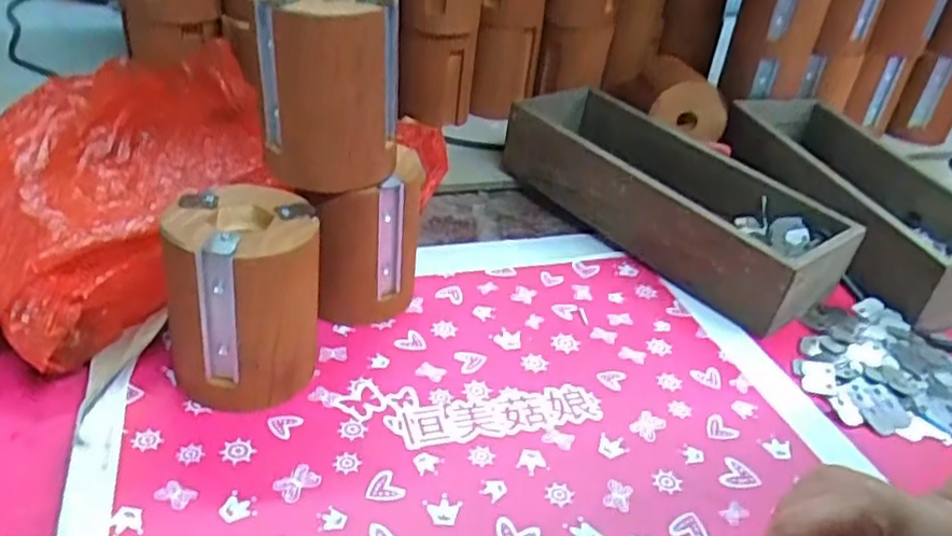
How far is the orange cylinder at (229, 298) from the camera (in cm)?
39.7
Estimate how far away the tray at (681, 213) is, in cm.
60.2
